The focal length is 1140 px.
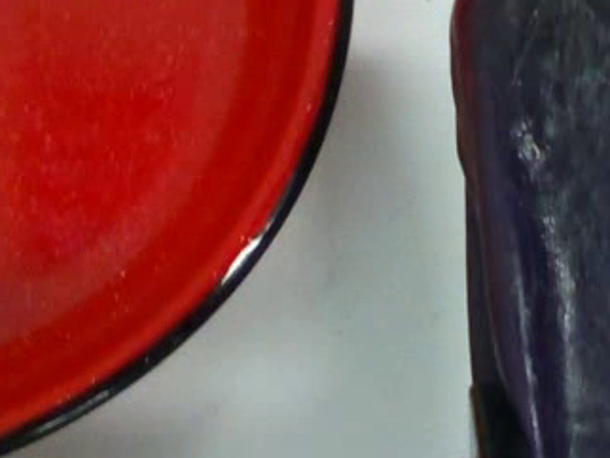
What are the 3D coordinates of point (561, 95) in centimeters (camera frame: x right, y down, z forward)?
(3.5, -1.8, 15.7)

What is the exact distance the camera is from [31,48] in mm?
278

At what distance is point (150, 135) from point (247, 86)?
25mm

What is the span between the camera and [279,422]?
260 millimetres

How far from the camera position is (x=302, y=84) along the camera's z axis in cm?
24.4

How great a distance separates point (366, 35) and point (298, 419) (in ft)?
0.311

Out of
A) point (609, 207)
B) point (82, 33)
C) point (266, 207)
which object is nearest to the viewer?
point (609, 207)

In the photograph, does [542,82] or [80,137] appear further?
[80,137]

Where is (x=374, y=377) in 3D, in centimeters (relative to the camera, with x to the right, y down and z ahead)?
(1.6, 3.4, 26.2)

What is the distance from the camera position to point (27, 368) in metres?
0.254

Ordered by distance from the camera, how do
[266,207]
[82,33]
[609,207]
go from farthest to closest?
[82,33], [266,207], [609,207]

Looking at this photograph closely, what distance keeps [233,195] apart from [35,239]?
4.8 centimetres

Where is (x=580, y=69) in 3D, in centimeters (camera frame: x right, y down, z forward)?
(3.8, -2.2, 15.7)

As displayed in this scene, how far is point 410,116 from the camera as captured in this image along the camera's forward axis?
10.91 inches

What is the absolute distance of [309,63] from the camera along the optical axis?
24.4 centimetres

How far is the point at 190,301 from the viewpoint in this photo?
0.802 ft

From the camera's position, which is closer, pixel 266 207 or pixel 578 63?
pixel 578 63

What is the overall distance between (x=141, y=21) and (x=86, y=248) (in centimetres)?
5.6

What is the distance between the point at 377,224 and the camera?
10.66 inches

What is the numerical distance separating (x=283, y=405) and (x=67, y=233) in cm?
6.3

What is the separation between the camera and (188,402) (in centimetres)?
26.1

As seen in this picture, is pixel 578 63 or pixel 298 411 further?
pixel 298 411

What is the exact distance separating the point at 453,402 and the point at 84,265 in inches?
3.53
